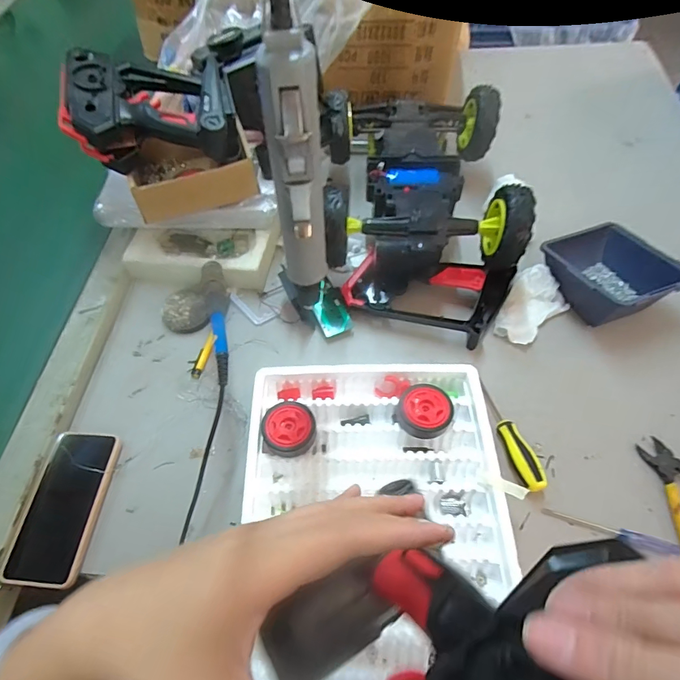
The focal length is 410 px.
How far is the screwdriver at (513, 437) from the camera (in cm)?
46.2
